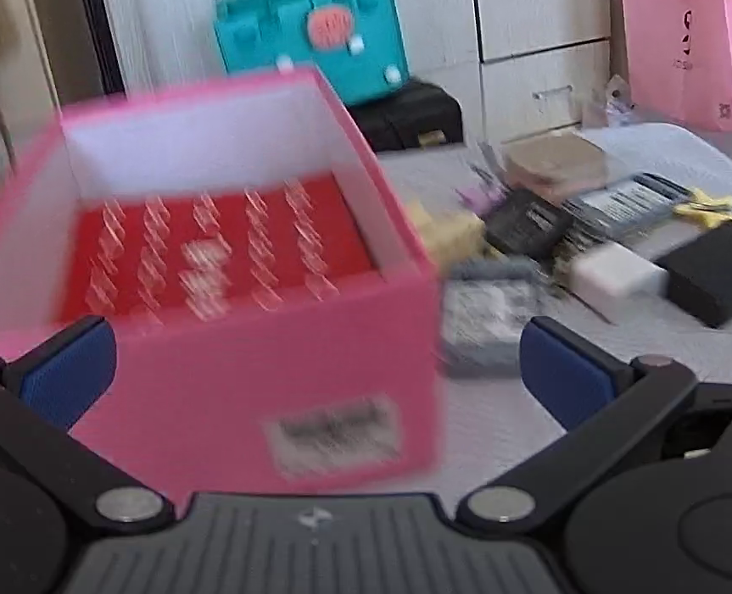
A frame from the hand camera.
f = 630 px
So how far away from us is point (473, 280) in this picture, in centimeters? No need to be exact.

38

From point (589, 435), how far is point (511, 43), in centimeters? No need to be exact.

130

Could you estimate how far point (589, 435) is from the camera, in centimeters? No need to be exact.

8

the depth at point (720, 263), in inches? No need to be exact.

13

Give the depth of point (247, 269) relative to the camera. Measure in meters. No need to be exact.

0.39

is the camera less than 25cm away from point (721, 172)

nope

